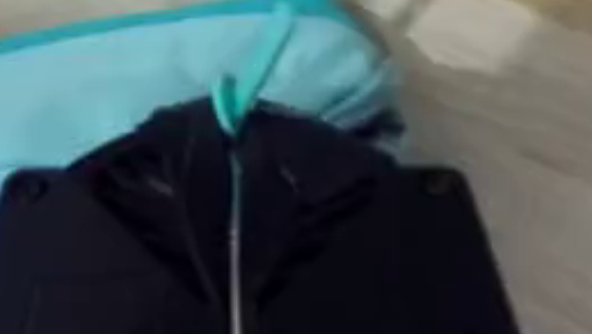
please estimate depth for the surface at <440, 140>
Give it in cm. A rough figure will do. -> 30
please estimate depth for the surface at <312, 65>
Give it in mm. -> 246
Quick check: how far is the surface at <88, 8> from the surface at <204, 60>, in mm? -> 91
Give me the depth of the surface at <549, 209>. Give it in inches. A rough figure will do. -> 12
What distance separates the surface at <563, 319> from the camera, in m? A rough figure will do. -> 0.31
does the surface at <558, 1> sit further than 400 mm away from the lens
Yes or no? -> no
